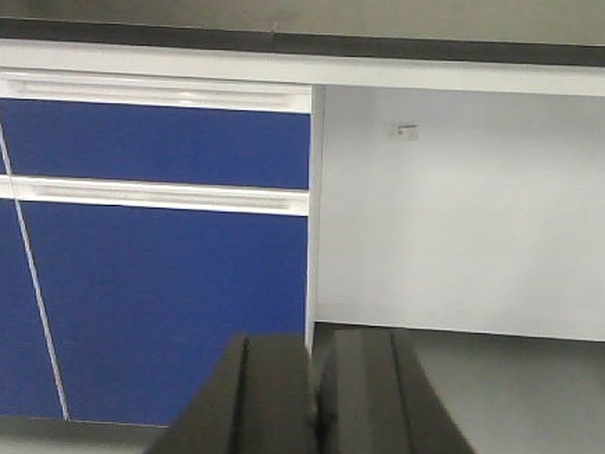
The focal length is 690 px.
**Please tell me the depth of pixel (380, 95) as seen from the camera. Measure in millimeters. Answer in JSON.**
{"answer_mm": 1163}

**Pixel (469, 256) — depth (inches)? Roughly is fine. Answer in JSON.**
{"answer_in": 52}

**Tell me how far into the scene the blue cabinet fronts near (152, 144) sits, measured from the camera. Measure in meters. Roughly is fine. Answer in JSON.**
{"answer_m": 0.87}

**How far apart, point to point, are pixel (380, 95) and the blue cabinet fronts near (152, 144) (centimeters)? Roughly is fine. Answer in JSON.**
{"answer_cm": 45}

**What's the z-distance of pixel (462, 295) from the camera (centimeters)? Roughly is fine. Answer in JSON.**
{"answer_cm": 137}

